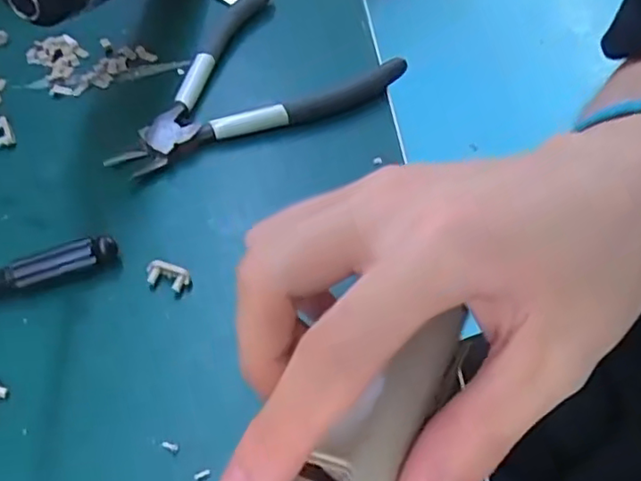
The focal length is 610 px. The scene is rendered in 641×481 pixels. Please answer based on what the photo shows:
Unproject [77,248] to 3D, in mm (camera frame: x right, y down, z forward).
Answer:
(-103, 4, 255)

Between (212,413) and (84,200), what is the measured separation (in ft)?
0.406

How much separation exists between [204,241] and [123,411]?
8.2cm

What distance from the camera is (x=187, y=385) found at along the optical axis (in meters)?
0.231

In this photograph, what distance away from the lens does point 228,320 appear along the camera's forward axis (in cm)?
24.6

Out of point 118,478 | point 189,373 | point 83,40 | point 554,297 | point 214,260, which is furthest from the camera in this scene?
point 83,40

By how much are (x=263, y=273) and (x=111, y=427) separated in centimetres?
10.8

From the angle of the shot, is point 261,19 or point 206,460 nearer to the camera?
point 206,460

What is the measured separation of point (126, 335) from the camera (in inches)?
9.74

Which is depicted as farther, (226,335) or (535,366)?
(226,335)

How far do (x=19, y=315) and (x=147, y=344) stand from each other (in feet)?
0.189

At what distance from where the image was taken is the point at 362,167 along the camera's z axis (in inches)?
12.18

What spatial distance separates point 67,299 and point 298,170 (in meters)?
0.124

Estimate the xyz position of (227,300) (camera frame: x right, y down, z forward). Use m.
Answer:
(-0.039, 0.025, 0.252)

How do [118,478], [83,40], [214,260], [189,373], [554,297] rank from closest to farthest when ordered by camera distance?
[554,297]
[118,478]
[189,373]
[214,260]
[83,40]

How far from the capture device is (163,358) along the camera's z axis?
240 millimetres

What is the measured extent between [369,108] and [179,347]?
15.7 centimetres

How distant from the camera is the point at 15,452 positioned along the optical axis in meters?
0.217

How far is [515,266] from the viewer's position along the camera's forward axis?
0.152m

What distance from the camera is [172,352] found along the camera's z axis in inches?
9.49

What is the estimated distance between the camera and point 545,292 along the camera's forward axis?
0.155 m

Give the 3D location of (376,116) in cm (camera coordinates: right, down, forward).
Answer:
(2.8, -6.3, 31.6)

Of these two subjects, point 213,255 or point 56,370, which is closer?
point 56,370
